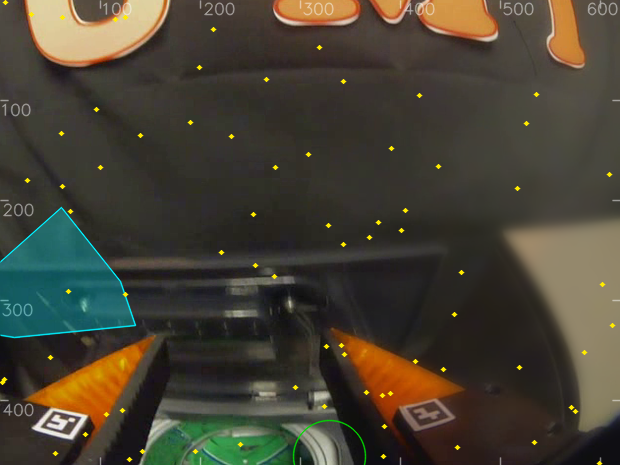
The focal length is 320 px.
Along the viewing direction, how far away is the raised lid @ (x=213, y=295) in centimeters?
Looks like 18.1cm.
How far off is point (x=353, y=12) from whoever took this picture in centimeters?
The camera is 33.5cm from point (x=353, y=12).
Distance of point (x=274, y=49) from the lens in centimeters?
Close to 36.9cm.
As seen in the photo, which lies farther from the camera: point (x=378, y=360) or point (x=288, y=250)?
Probably point (x=288, y=250).
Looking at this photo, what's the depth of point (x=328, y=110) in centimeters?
Maybe 44.6cm.
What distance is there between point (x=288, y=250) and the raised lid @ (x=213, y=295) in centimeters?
I'd say 44.1cm.
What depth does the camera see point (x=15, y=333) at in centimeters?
It's 46.7cm away.
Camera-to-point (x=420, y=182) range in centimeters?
Around 54.9cm.
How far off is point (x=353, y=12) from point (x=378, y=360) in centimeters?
Straight line: 45.9cm.
